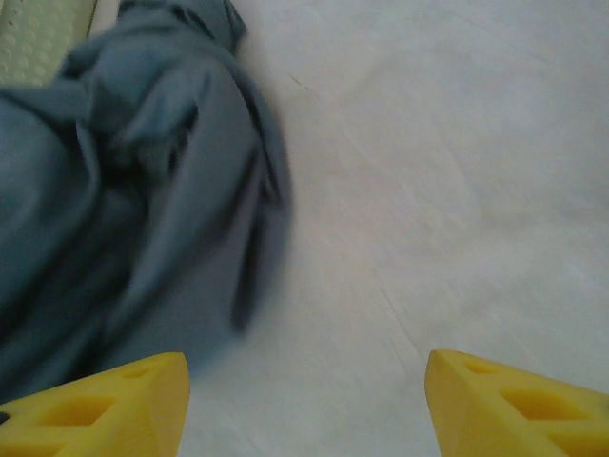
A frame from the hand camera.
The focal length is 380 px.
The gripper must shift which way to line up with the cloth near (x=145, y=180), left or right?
left

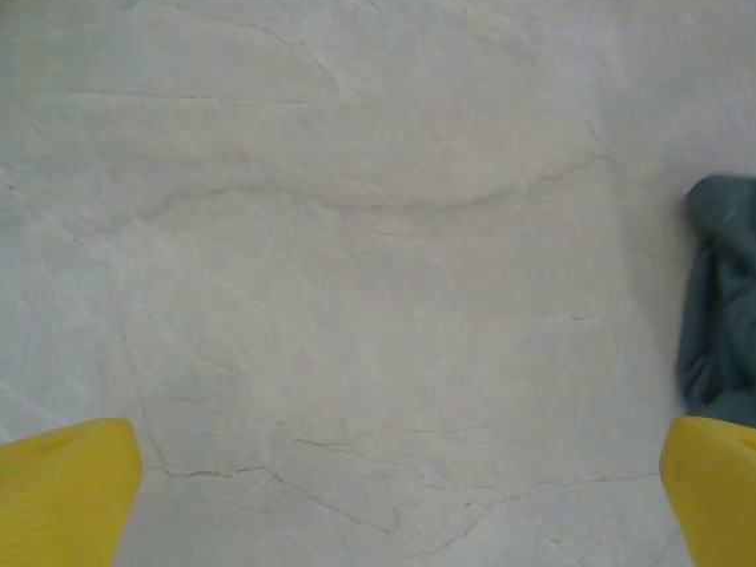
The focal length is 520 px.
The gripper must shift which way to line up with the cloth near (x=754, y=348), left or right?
right

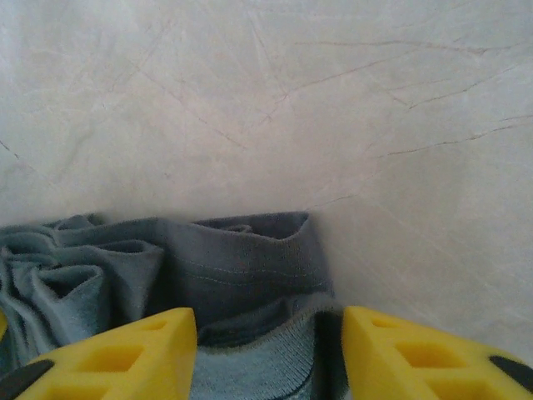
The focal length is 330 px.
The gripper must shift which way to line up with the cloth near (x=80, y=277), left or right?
left

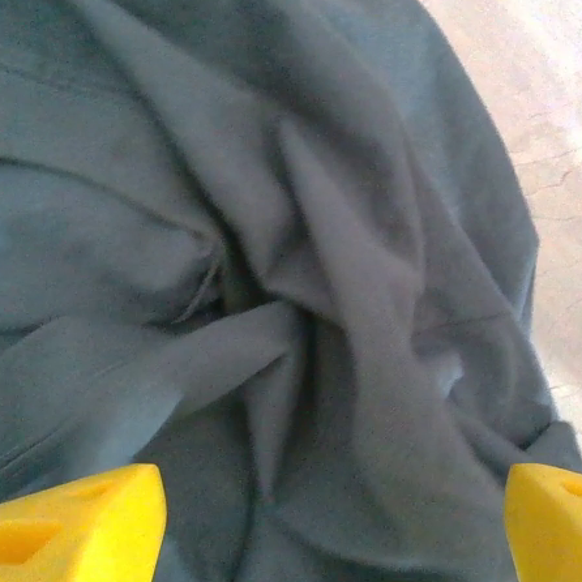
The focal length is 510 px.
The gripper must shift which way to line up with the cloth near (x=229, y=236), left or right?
left

